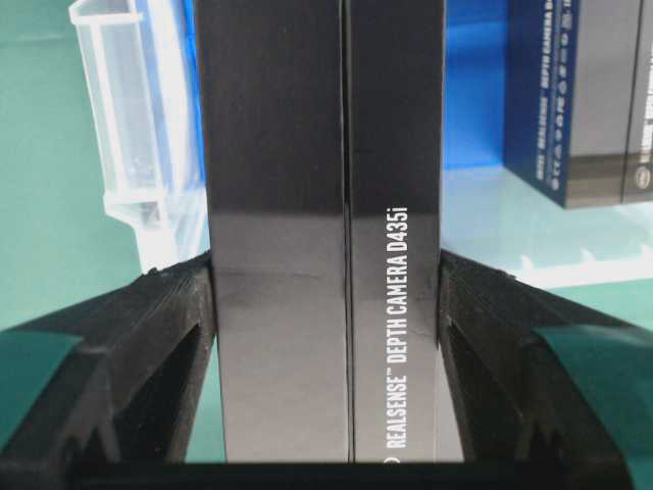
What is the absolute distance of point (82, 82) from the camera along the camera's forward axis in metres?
0.392

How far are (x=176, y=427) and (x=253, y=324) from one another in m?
0.032

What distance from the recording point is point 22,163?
40.5cm

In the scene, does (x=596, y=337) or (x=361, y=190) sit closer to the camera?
(x=596, y=337)

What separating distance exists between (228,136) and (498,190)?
280mm

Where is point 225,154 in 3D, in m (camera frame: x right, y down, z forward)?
(-0.020, -0.019, 0.143)

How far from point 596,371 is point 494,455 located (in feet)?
0.124

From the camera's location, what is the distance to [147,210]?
0.877ft

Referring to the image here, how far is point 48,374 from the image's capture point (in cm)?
9.1

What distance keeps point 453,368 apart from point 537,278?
176 millimetres

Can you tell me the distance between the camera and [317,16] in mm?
136

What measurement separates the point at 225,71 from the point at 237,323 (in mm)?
58

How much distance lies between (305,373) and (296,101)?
0.064 m

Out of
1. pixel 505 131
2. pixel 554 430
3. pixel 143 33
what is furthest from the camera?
pixel 505 131

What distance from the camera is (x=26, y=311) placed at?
1.449 ft

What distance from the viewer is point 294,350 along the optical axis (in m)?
0.156

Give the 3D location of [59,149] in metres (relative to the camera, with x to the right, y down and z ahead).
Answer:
(-0.160, -0.057, 0.405)

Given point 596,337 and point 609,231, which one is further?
point 609,231

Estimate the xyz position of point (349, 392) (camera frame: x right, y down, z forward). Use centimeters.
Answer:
(0.8, 3.7, 15.9)

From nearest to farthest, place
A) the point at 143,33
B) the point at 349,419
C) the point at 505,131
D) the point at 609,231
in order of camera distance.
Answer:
1. the point at 349,419
2. the point at 143,33
3. the point at 609,231
4. the point at 505,131

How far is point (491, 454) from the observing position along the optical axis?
0.402 ft

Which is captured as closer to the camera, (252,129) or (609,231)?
(252,129)

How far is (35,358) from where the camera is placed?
94 mm
